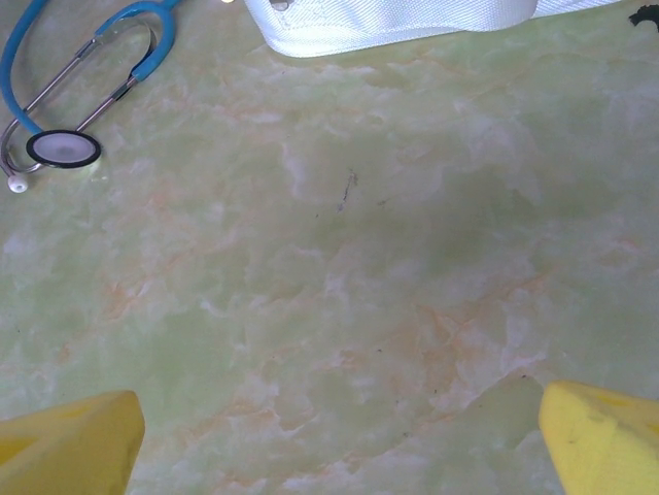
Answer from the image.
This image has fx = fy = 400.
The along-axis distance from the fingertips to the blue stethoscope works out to 9 inches.
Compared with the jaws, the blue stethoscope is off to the left.
